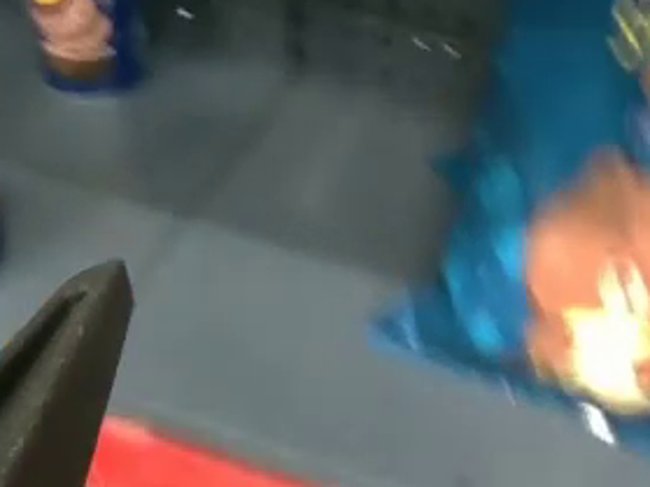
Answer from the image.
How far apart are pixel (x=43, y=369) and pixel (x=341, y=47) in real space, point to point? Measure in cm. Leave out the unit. 45.0
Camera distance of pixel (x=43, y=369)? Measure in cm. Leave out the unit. 9.6
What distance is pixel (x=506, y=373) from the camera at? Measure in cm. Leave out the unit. 34.6
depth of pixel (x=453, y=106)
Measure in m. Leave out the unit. 0.503
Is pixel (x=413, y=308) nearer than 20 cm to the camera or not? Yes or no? no
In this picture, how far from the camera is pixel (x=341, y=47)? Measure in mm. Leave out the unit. 520
